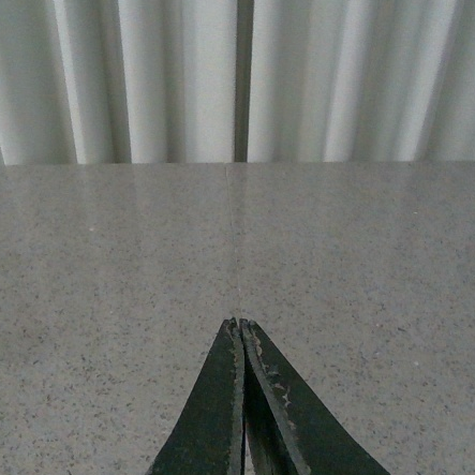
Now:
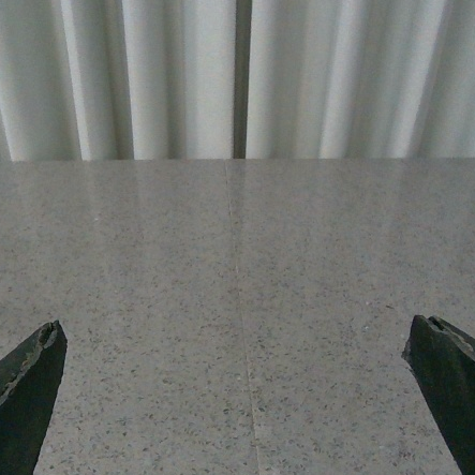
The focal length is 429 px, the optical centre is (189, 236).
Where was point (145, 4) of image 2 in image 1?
[142, 2]
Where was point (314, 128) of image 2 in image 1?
[318, 130]
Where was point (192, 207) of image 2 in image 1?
[192, 216]
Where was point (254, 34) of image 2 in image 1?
[256, 33]
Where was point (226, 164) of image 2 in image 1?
[227, 168]
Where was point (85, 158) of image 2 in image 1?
[80, 161]
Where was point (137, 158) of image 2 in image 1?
[135, 161]
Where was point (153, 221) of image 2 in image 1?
[151, 232]
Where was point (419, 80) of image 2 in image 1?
[428, 81]
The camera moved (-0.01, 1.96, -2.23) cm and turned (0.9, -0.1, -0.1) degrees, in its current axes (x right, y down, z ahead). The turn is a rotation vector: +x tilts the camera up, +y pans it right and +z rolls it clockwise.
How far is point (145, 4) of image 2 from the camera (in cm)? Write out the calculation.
Match in image 1: (142, 2)
Lens distortion: small
Without the rotation = (142, 2) rotated by (-0.9, 0.1, 0.1) degrees = (144, 11)
Disparity in y = 11 − 4 = 7 px, too small to triangulate
Depth ≈ 57.5 cm
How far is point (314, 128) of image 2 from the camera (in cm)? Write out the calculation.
Match in image 1: (318, 130)
Lens distortion: small
Without the rotation = (318, 130) rotated by (-0.9, 0.1, 0.1) degrees = (319, 137)
Disparity in y = 137 − 128 = 9 px, too small to triangulate
Depth ≈ 66.7 cm
